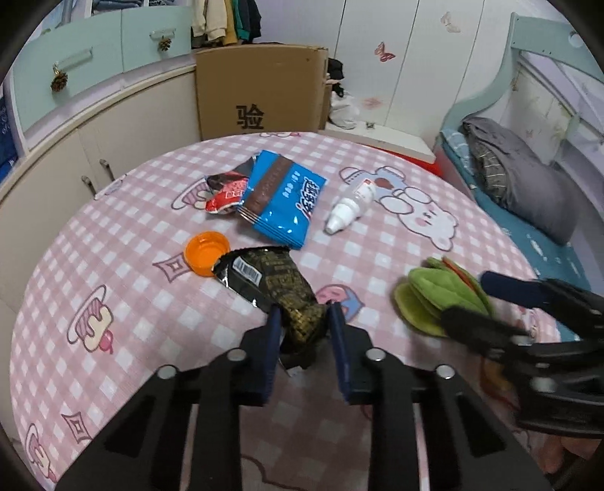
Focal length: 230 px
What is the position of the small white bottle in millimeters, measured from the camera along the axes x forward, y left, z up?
(176, -42, 43)
